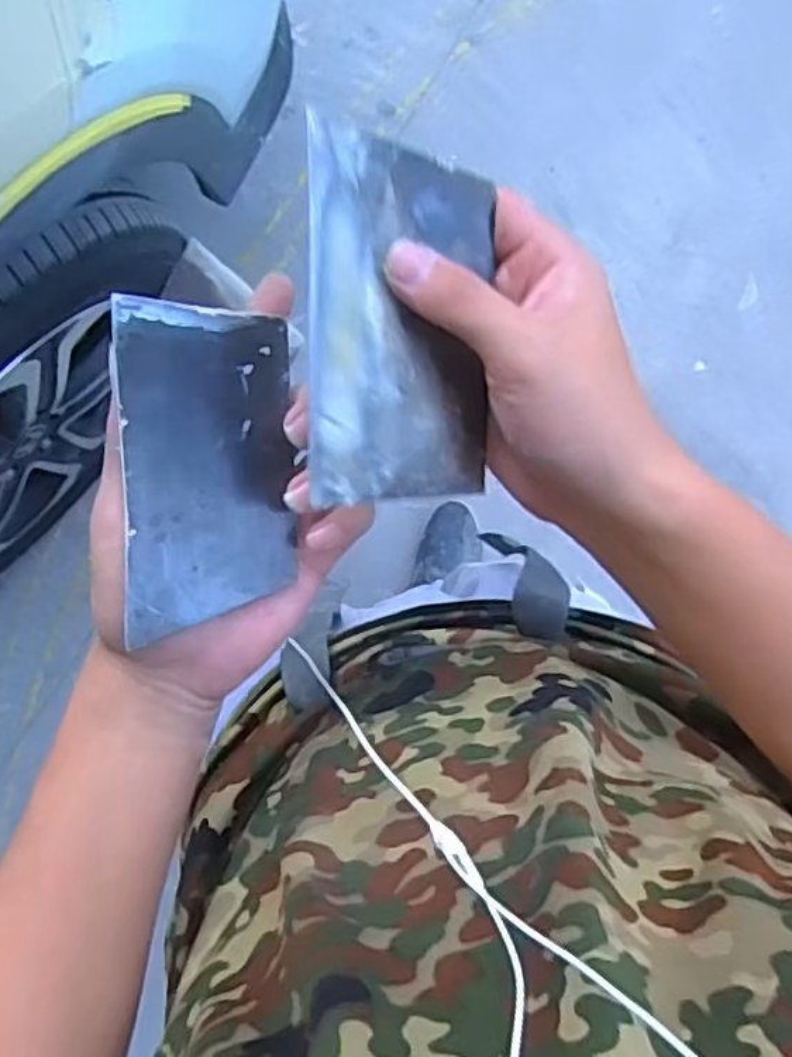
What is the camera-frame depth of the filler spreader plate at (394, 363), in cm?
31.5
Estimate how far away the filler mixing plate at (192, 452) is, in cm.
32.7
